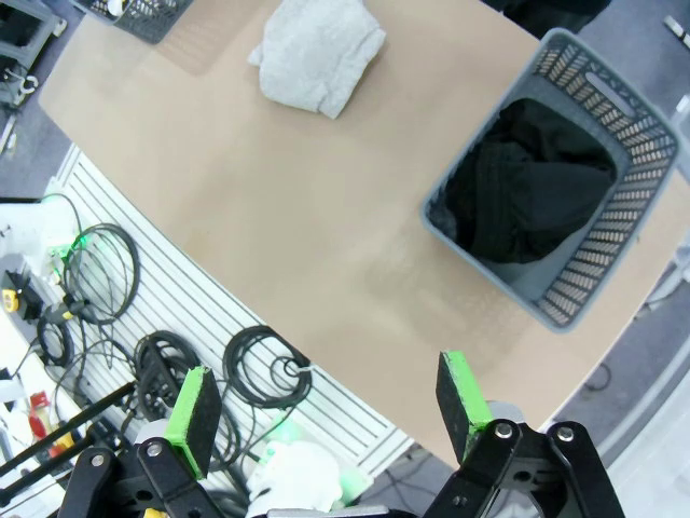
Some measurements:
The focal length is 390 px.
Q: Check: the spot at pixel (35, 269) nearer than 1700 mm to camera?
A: Yes.
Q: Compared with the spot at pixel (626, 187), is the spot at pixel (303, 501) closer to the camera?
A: No.
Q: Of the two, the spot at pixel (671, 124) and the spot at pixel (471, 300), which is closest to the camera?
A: The spot at pixel (671, 124).
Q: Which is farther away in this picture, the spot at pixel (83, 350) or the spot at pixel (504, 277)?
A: The spot at pixel (83, 350).
